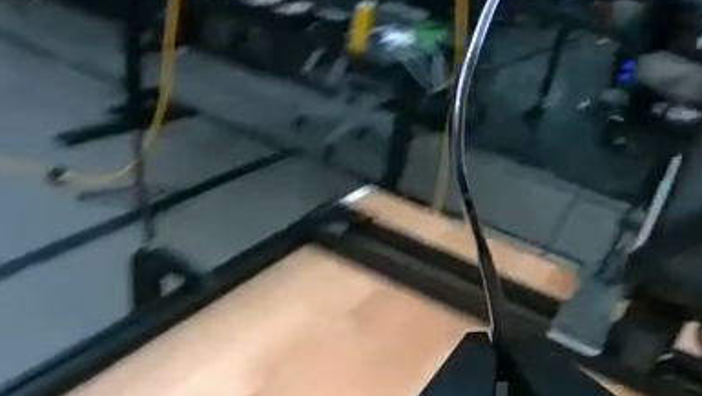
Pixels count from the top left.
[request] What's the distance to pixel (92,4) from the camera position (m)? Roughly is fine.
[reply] 4.3 metres
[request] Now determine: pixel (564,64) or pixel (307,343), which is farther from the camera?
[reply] Pixel (564,64)
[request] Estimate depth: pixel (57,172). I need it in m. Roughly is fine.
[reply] 2.5 metres
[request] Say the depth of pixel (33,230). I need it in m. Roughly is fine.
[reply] 2.1 metres
